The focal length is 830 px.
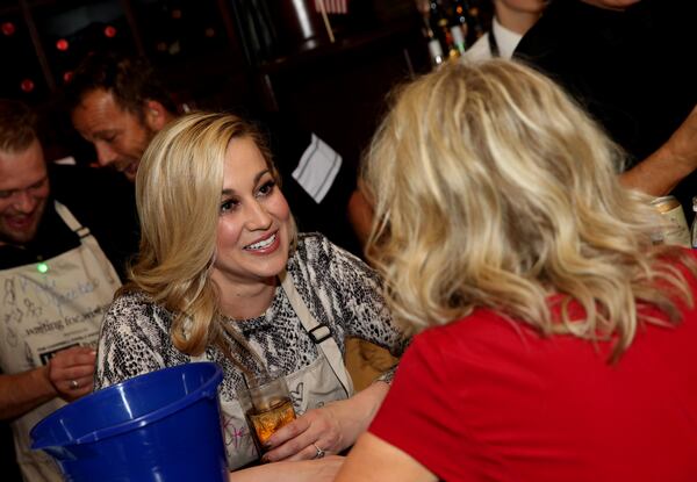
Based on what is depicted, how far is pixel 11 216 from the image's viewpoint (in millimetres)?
2678

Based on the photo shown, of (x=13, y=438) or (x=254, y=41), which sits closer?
(x=13, y=438)

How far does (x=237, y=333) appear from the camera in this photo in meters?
2.06

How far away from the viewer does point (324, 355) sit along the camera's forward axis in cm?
211

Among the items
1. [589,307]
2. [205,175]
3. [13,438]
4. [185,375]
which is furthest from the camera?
[13,438]

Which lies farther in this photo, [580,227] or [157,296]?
[157,296]

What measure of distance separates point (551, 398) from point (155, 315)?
1185 mm

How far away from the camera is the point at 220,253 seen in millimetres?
2031

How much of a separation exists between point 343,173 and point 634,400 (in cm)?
205

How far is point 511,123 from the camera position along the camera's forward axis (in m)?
1.15

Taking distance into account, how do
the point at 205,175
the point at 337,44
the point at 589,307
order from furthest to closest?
the point at 337,44 → the point at 205,175 → the point at 589,307

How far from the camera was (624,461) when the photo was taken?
107cm

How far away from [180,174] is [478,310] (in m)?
1.03

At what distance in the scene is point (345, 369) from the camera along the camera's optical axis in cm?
213

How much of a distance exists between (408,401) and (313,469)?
1.83 feet

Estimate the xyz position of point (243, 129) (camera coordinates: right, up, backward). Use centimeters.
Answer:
(-26, 28, -208)

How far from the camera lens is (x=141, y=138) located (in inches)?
112

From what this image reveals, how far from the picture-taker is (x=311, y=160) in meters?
2.96

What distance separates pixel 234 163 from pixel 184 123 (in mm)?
169

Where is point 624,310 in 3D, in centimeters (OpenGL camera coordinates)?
(36, -9, -109)

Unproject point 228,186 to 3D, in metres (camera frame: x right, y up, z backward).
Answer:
(-0.29, 0.13, -1.97)

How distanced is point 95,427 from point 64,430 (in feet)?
0.19

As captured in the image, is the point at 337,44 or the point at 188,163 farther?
the point at 337,44
